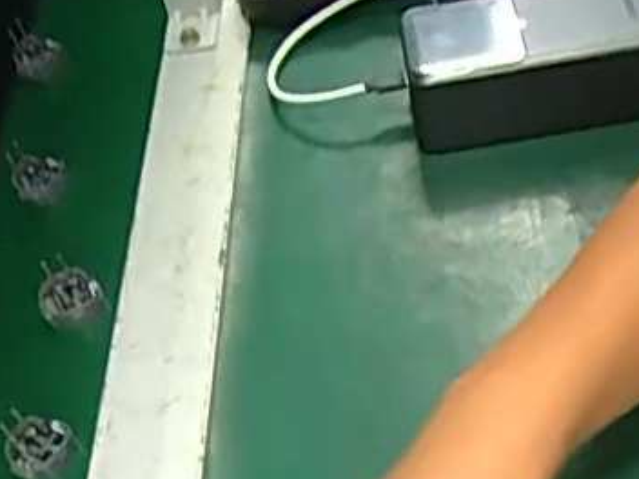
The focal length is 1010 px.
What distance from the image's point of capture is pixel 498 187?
50.1 cm

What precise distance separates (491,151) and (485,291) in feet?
0.273

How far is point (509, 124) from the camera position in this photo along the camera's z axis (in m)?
0.498

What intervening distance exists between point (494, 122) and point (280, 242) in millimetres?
120

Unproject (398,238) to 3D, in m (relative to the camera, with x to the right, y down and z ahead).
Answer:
(0.038, 0.000, 0.484)

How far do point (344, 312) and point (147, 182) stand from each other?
13.3 centimetres

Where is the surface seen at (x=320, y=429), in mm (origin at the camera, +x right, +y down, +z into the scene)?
(0, 81, 428)

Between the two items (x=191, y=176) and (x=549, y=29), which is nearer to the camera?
(x=549, y=29)

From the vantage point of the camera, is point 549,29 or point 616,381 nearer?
point 616,381

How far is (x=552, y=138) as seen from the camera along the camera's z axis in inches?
19.71

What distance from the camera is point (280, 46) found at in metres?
0.571

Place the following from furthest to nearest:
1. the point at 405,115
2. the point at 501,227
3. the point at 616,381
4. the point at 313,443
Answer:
the point at 405,115 > the point at 501,227 > the point at 313,443 > the point at 616,381

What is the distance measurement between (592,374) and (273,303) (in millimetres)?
181

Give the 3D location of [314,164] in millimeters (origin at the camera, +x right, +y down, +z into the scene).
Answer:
(-2, -38, 524)

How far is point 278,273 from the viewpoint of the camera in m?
0.473

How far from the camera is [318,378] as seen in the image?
44.2 centimetres

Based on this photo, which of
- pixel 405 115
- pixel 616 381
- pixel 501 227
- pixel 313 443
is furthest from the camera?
pixel 405 115

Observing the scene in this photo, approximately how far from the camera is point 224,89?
56.9cm

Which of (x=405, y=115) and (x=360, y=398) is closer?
(x=360, y=398)

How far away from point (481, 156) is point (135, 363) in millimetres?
196

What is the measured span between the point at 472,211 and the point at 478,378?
0.171m

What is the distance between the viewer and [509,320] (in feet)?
1.471

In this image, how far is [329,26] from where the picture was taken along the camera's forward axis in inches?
22.77
